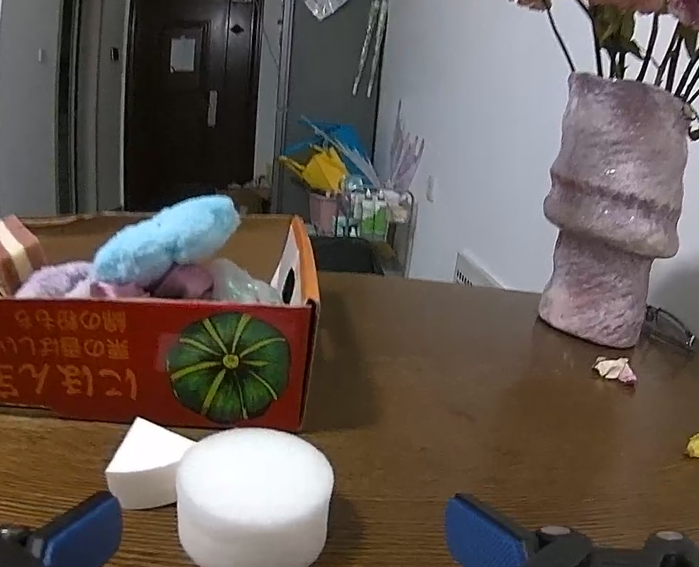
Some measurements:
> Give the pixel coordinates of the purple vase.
616,210
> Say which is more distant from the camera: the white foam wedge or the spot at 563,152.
spot at 563,152
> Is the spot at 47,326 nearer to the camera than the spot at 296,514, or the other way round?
spot at 296,514
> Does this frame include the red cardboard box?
yes
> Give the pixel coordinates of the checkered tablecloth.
not found
